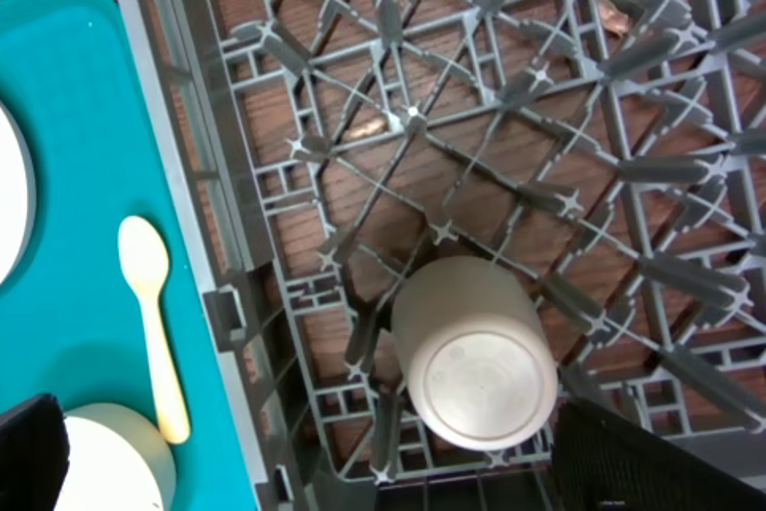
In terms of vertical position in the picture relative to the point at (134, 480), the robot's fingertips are further up.
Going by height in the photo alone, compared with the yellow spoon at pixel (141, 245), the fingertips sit lower.
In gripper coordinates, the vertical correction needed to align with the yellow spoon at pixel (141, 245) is 7.5 centimeters down.
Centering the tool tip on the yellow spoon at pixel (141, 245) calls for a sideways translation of 11.1 centimeters to the left.
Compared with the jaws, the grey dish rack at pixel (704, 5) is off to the right.
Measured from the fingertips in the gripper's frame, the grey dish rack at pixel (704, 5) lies 20.0 centimeters to the right, 7.0 centimeters up and 21.2 centimeters forward.
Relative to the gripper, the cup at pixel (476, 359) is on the right.
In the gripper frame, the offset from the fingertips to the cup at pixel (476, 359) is 6.4 centimeters to the right, 5.3 centimeters down and 8.8 centimeters forward.
